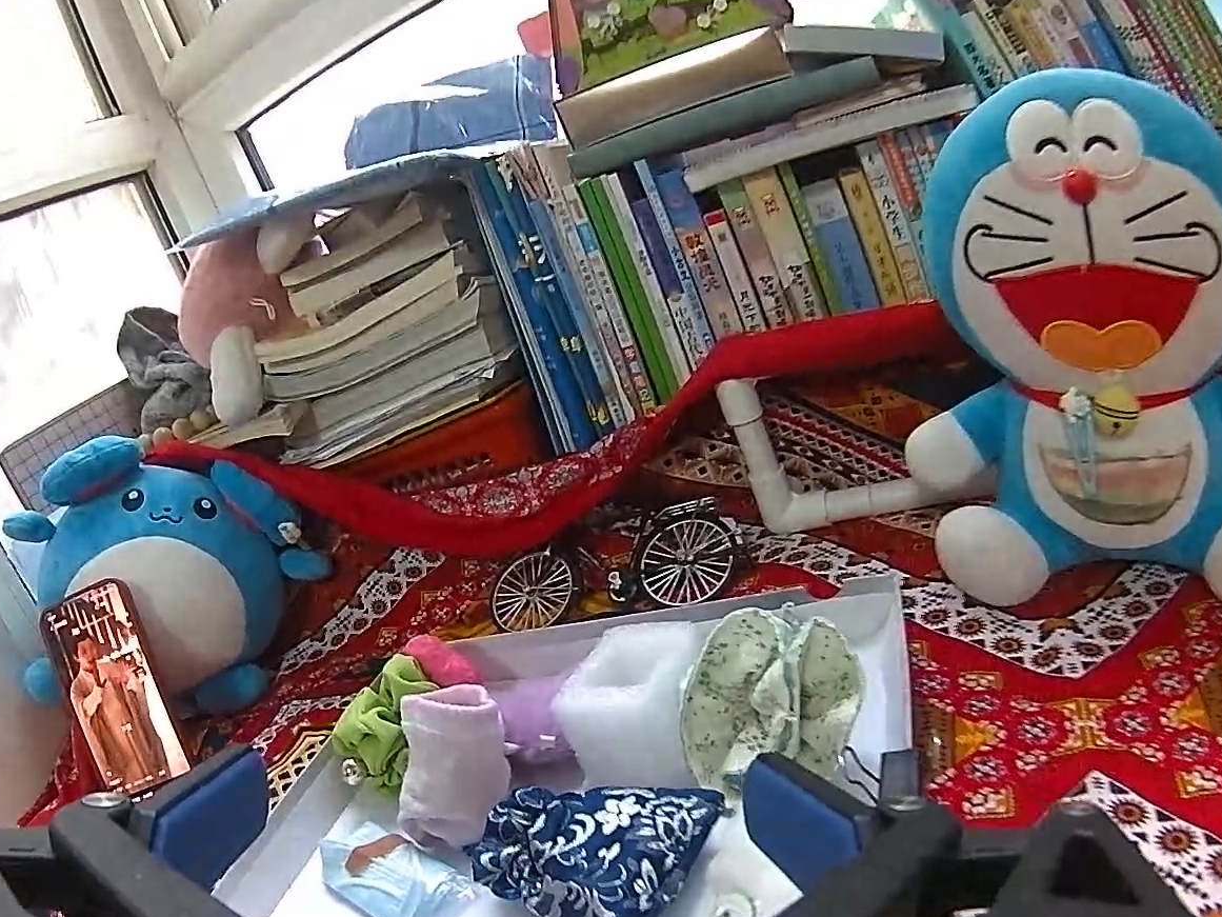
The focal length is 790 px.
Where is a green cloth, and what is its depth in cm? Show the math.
Pixel: (366, 733)
Edges: (363, 768), (403, 656)
Apparent size = sqrt((403 - 363)**2 + (768 - 656)**2) = 119 px
Real size ~ 6.3 cm
Distance = focal length * real size / apparent size = 790 * 6.3 / 119 = 41.8 cm
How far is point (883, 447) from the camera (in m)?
0.465
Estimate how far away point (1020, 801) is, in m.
0.236
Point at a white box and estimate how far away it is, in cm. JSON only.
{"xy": [273, 885], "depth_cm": 36.3}
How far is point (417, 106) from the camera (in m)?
0.647
